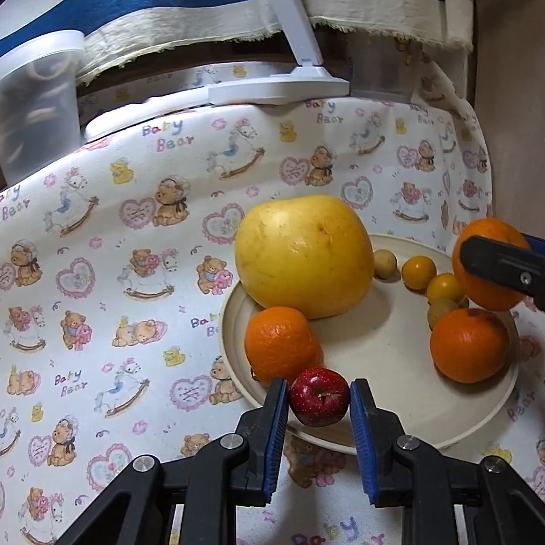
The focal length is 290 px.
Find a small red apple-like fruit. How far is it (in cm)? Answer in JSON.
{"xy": [318, 395], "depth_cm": 11.4}
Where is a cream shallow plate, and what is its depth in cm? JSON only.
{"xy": [379, 342], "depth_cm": 18.8}
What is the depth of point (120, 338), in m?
0.196
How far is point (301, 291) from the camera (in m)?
0.157
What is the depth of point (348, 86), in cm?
23.6
